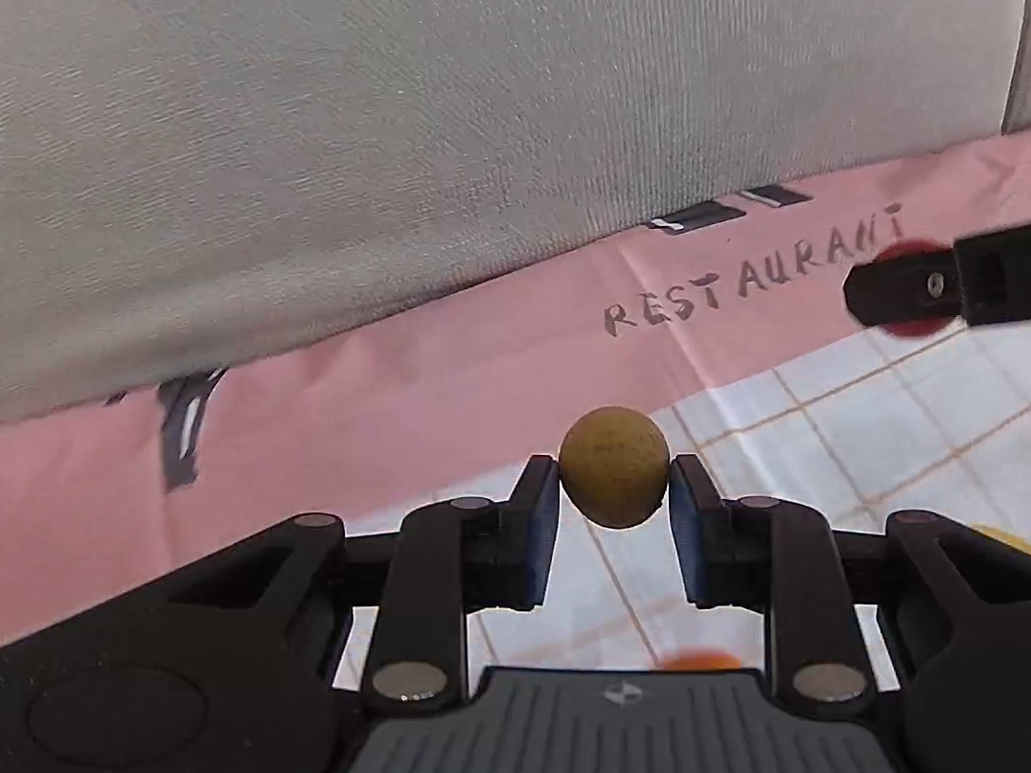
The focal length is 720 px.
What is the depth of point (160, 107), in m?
0.244
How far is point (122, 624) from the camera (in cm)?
5.9
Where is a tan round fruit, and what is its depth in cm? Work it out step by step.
Position in the image: (612, 469)
Edge pixels: (614, 406), (614, 530)
Apparent size = 530 - 406 = 124 px
Actual size ≈ 2.5 cm
Distance = focal length · actual size / apparent size = 720 · 2.5 / 124 = 14.5 cm
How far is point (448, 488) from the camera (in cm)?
25.4
